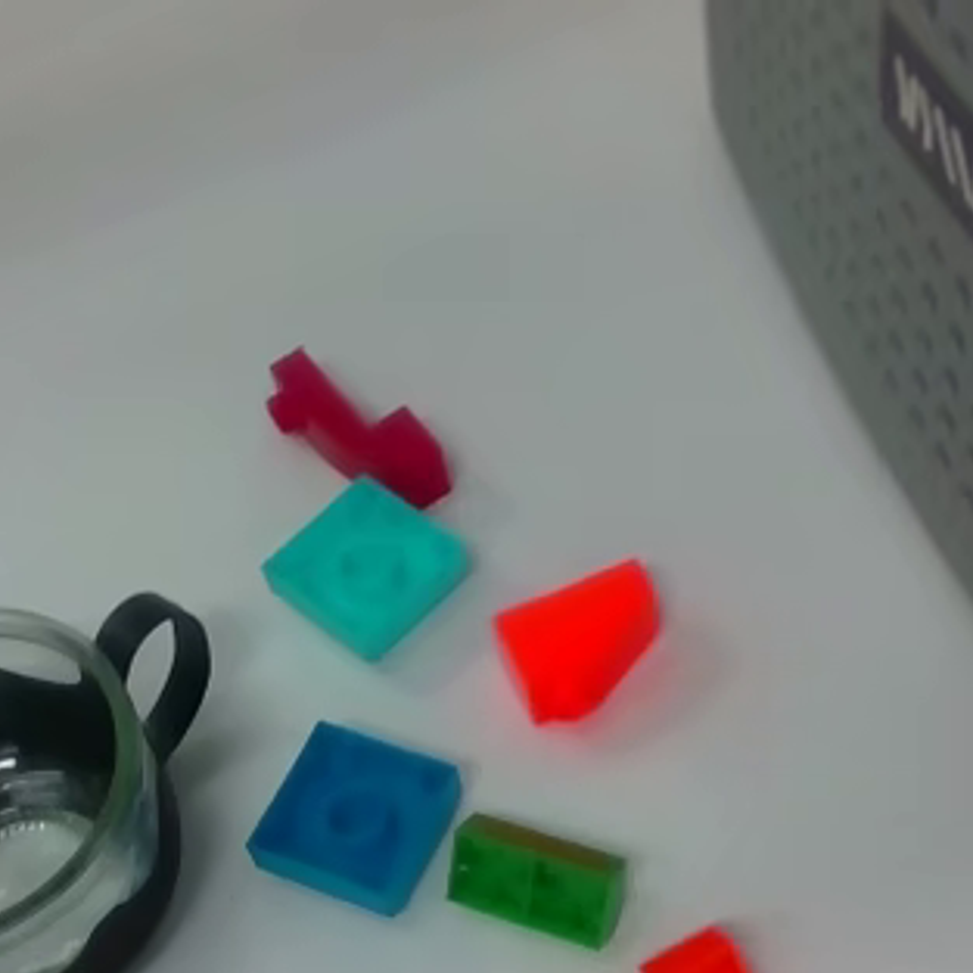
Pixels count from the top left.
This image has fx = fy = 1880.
Operator: Would it be a mistake to describe the green block seen at (545, 884) as being to the left of the blue block seen at (359, 816) in this photo? Return JSON.
Robot: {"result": "yes"}
Operator: A tight bounding box around the blue block seen at (359, 816) must grow to also include the green block seen at (545, 884). Which side edge has to be pushed outward, the left or right one? Return JSON.
Robot: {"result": "right"}
